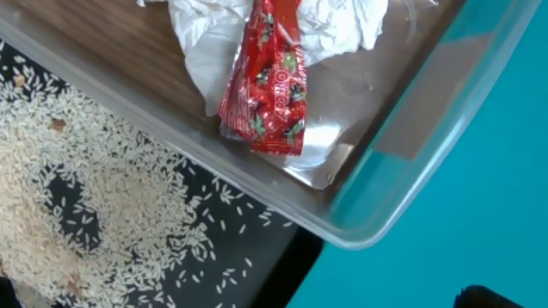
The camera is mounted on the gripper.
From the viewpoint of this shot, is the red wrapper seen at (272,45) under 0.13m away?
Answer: No
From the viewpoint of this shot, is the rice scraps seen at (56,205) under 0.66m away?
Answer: Yes
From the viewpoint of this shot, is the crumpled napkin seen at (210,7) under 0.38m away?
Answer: Yes
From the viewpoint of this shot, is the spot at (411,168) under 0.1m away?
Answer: No
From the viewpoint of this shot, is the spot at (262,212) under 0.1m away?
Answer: No
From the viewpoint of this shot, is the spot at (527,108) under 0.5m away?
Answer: Yes
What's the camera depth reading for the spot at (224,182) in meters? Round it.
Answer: Roughly 0.32m.
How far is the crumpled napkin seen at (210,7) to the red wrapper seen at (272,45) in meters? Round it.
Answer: They're about 0.04m apart.
